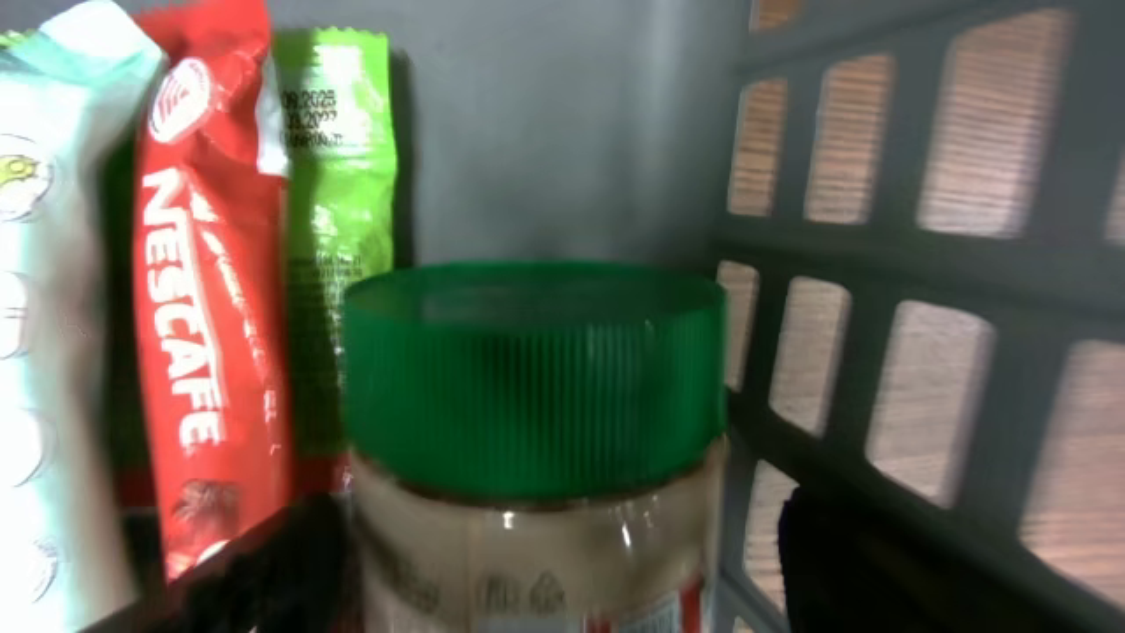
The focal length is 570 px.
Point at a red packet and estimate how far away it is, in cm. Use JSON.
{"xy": [213, 164], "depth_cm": 9.7}
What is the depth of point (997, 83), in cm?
7.1
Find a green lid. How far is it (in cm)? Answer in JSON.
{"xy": [533, 370], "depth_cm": 7.4}
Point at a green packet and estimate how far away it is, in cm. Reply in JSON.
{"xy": [334, 60], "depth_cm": 11.1}
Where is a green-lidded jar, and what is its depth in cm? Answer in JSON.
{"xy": [537, 410], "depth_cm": 7.5}
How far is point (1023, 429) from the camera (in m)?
0.068
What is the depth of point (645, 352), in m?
0.077
